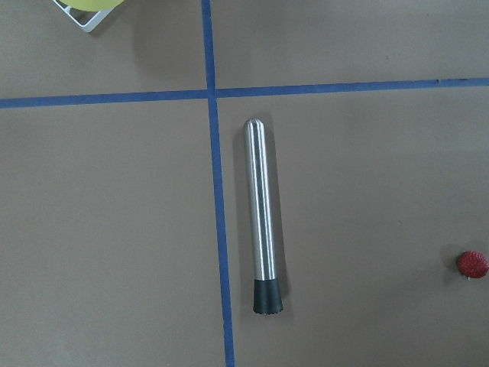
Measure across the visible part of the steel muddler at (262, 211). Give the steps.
True size ≈ 20.9 cm
Endpoints: (258, 118), (268, 314)
Size in the image = √((268 - 258)² + (314 - 118)²) = 196 px
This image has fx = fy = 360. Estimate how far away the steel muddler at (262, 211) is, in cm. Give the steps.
Depth = focal length × true size / size in the image = 360 × 20.9 / 196 = 38.4 cm
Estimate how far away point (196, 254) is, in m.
0.391
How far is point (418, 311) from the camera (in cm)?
41.3
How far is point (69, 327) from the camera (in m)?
0.379
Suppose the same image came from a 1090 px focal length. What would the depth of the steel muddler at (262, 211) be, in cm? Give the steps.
Depth = focal length × true size / size in the image = 1090 × 20.9 / 196 = 116.2 cm
